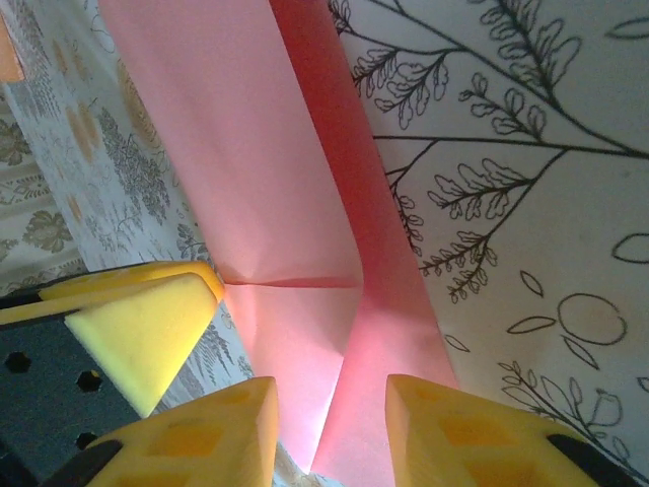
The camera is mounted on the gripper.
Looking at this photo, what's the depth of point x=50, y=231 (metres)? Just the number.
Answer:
0.615
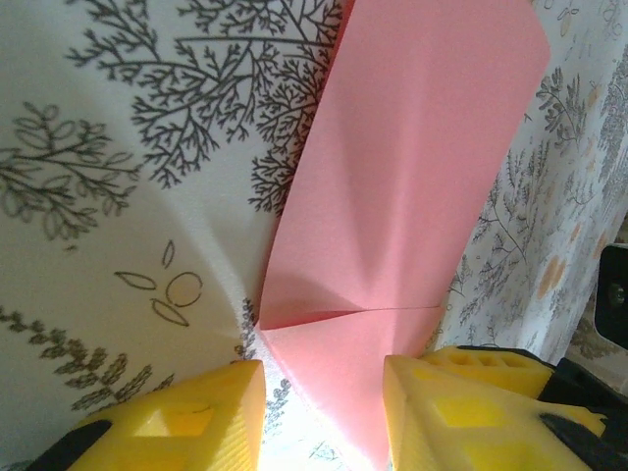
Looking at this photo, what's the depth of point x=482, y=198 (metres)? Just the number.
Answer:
0.157
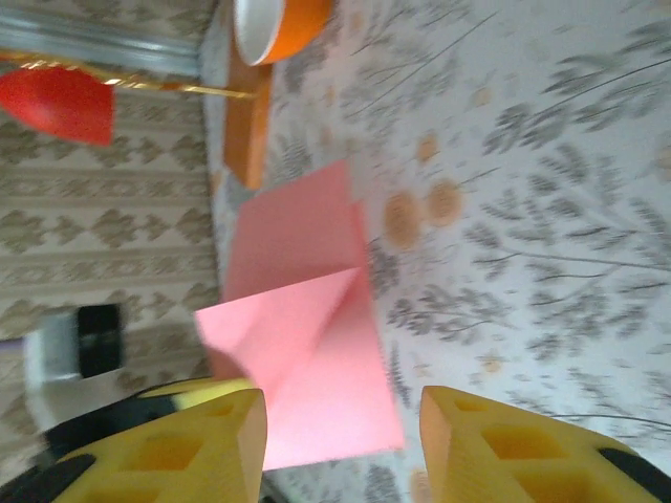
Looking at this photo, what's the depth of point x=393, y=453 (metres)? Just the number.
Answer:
0.314
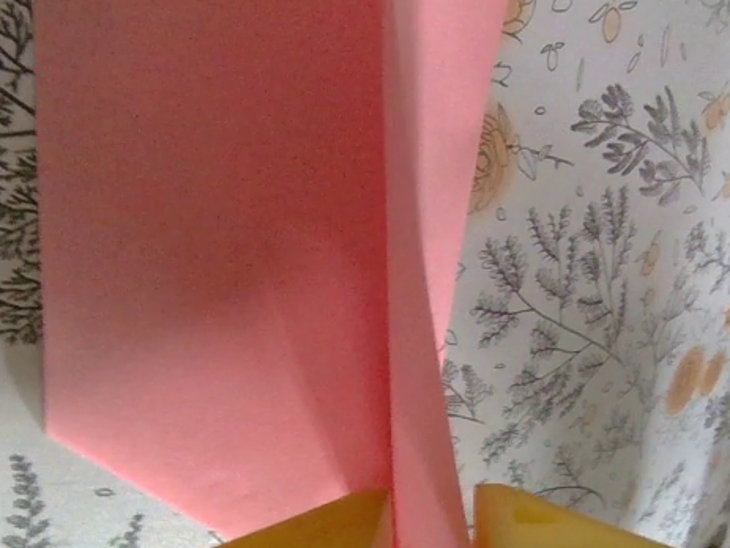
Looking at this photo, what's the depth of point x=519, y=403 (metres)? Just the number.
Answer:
0.206
